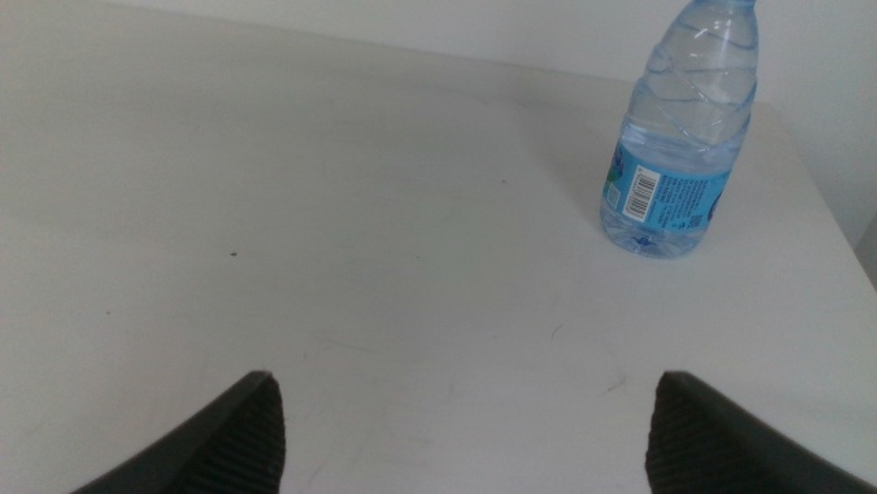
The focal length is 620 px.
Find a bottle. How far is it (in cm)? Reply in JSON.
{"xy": [687, 118], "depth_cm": 32.4}
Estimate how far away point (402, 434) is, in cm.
26.6
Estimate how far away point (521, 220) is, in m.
0.398
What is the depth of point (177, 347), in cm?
29.4
